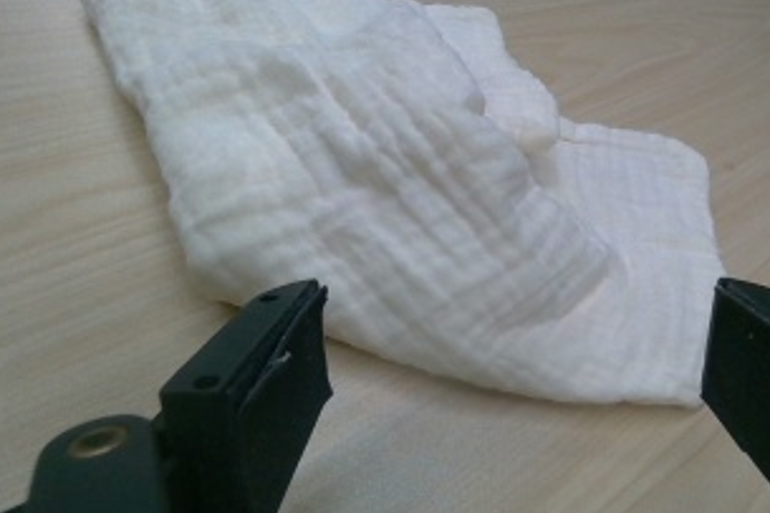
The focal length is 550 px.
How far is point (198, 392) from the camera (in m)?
0.062
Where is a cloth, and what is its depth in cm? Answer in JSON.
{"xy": [432, 203], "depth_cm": 14.6}
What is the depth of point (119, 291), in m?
0.143
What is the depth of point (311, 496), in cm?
12.4
